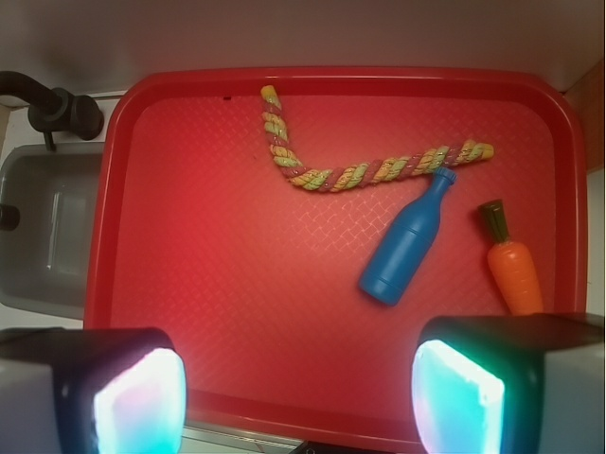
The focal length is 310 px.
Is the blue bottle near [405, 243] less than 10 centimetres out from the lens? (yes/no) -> no
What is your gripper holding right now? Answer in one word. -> Nothing.
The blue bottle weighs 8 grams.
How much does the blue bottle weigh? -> It weighs 8 grams.
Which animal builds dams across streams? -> Beavers build dams across streams.
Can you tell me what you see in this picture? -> A red tray holds a twisted multicoloured rope, a blue bottle and a toy carrot, with a small grey sink and dark tap to the left and the glowing gripper fingers at the bottom.
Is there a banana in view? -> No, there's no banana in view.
